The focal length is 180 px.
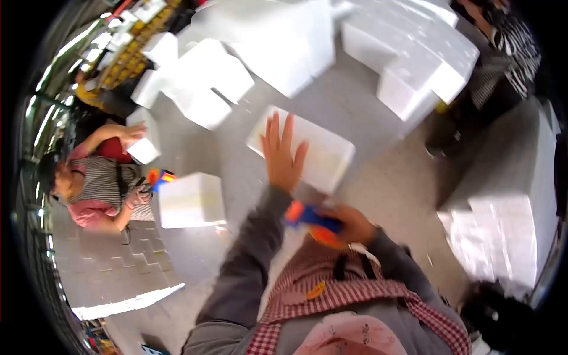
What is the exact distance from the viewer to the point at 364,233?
0.344 m

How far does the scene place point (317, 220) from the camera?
1.348 feet

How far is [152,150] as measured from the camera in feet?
2.156

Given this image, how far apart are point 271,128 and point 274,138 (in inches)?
0.86

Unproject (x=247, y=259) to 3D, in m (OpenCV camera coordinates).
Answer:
(-0.079, 0.149, 0.291)

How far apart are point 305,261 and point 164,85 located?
94.0 cm

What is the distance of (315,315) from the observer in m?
0.185

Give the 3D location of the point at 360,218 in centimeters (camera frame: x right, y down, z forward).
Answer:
(14.7, 9.4, 36.4)

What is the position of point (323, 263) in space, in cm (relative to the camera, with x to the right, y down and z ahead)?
(10.3, 28.1, 52.7)

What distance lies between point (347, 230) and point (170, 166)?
0.760m

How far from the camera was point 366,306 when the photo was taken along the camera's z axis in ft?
0.605

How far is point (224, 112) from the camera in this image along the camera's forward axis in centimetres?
61.5

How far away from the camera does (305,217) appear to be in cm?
43.3

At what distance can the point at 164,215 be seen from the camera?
1.615ft

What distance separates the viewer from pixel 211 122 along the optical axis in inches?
23.45
